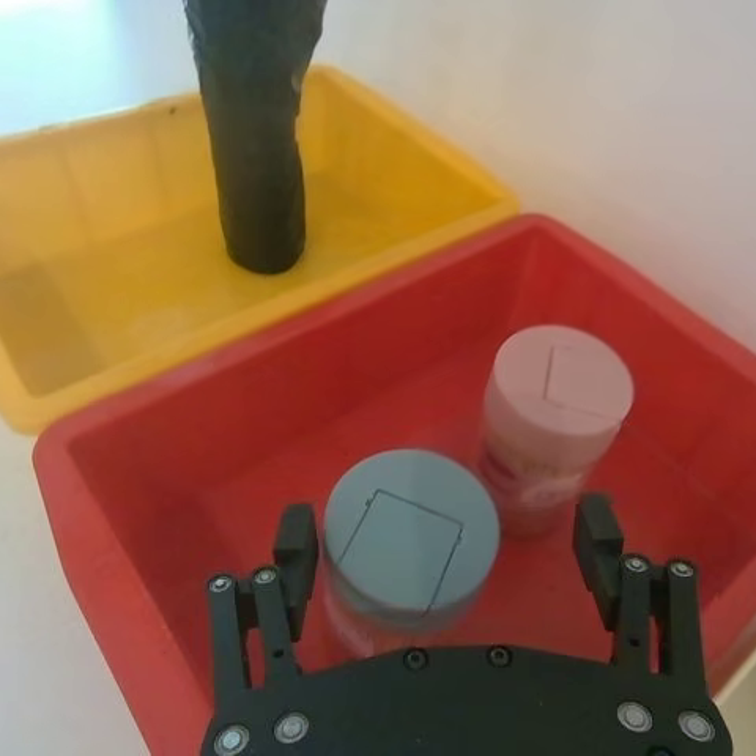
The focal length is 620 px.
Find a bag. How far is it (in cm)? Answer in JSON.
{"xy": [262, 133], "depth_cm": 27.8}
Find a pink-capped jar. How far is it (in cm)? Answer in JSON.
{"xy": [556, 396], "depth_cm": 20.8}
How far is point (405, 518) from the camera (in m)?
0.169
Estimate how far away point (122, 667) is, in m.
0.153
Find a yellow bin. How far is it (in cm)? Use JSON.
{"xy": [8, 205], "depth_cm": 30.4}
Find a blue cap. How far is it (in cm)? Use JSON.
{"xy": [411, 534], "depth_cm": 16.7}
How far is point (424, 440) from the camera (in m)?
0.284
